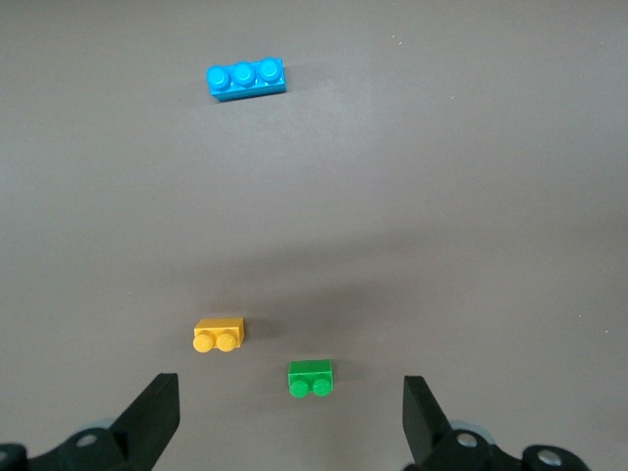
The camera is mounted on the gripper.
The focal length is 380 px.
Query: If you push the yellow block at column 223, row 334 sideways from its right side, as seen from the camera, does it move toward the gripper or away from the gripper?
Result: away from the gripper
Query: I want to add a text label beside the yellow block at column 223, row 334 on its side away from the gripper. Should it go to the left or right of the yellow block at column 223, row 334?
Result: left
